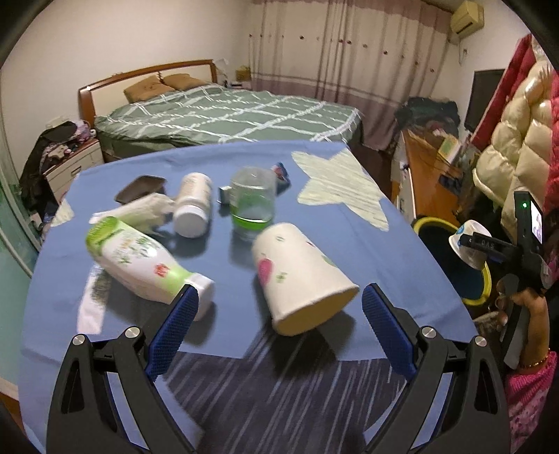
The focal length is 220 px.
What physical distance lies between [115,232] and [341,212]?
288 mm

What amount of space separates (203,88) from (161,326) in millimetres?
2564

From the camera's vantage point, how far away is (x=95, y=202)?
273 mm

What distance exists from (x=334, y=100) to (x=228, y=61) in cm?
170.6

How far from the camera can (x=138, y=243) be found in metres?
0.164

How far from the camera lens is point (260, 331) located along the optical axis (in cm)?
17.3

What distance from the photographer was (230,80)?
8.986 ft

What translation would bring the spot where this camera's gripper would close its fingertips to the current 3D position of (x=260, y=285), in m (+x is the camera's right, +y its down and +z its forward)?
(-0.017, 0.019, 0.077)

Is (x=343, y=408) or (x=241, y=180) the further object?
(x=241, y=180)

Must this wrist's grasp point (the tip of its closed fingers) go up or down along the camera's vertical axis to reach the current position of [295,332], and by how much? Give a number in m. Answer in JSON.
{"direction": "down", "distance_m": 0.049}

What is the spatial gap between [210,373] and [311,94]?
321.4cm

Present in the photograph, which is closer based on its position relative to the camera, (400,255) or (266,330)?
(266,330)

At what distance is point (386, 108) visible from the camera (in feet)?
7.234

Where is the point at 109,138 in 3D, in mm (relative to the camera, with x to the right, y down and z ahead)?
(-1318, -721, 1178)

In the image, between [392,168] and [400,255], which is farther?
[392,168]

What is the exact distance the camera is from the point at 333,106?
5.858ft

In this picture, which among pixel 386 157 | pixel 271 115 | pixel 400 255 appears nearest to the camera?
pixel 400 255

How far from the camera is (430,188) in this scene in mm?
793

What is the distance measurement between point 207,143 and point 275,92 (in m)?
2.528

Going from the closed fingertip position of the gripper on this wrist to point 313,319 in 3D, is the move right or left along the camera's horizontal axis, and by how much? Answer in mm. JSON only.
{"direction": "right", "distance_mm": 28}

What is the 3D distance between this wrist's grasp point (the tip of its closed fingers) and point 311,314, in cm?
4.1

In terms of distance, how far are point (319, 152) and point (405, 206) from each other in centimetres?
63.8

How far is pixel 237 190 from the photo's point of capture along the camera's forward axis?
21.5cm

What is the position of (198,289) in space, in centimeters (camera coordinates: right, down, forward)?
(-6.3, 4.7, 15.8)

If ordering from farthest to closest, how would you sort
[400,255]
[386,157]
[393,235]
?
[386,157] → [393,235] → [400,255]

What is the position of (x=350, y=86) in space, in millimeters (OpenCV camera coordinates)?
(958, -1911, 2264)

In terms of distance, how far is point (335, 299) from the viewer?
0.151 meters
